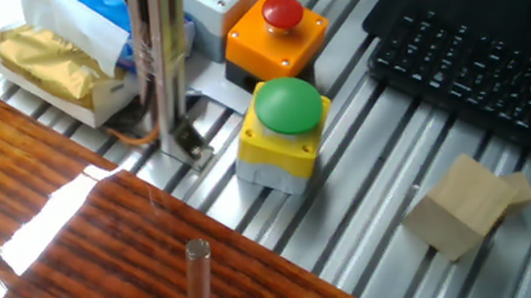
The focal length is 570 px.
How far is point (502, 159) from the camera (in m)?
0.586
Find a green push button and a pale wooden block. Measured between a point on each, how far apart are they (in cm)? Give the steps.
Green push button: pixel (284, 127), depth ~ 48.9 cm
Pale wooden block: pixel (461, 204), depth ~ 49.2 cm
Gap across the image ~ 16.6 cm
Depth gap = 49.2 - 48.9 = 0.3 cm
Straight-line distance = sqrt(gap across the image**2 + depth gap**2) = sqrt(16.6**2 + 0.3**2) = 16.6 cm
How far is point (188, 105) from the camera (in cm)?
59.9
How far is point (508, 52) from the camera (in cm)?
62.2
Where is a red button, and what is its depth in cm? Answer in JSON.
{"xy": [276, 38], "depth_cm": 55.7}
